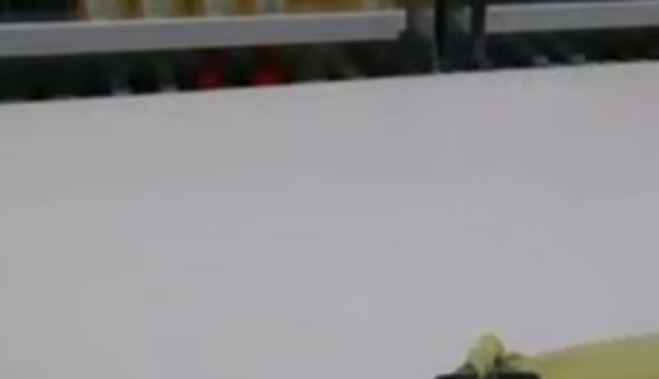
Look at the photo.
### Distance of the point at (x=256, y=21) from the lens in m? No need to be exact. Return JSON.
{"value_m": 1.04}

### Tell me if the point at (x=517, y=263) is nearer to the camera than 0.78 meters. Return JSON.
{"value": true}

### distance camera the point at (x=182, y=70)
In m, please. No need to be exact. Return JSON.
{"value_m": 1.23}

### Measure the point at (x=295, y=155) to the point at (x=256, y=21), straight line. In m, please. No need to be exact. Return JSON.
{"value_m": 0.62}

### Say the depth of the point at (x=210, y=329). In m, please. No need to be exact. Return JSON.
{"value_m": 0.31}

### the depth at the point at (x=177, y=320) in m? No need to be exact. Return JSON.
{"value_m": 0.32}

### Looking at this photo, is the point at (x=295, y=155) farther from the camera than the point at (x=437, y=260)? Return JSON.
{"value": true}

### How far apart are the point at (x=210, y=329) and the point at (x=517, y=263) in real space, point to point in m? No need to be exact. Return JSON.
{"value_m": 0.14}

